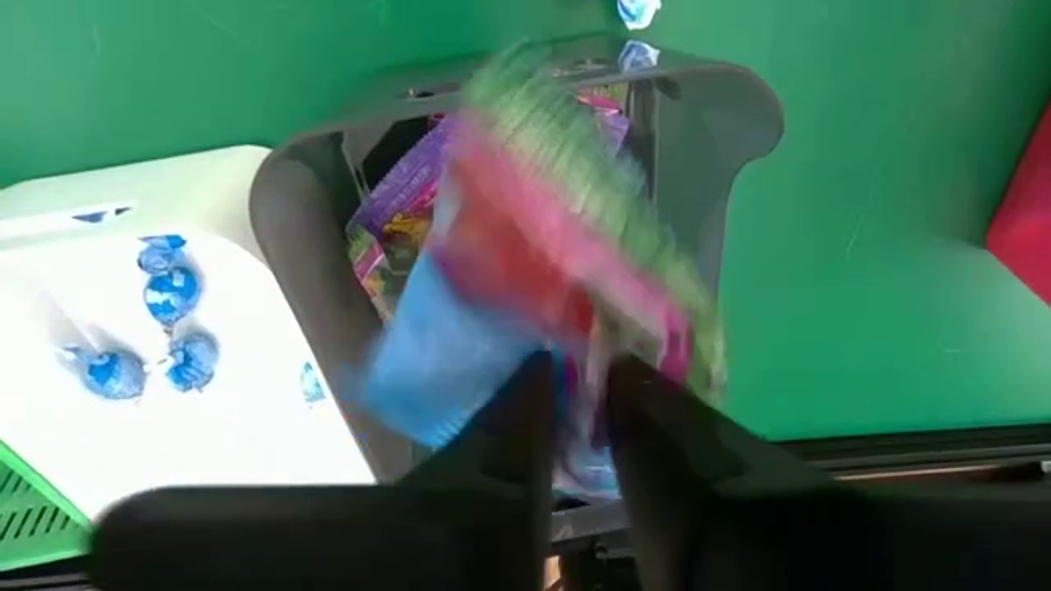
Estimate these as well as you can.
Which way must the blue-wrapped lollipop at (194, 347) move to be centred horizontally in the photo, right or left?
Right
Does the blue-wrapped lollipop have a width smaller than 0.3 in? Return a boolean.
False
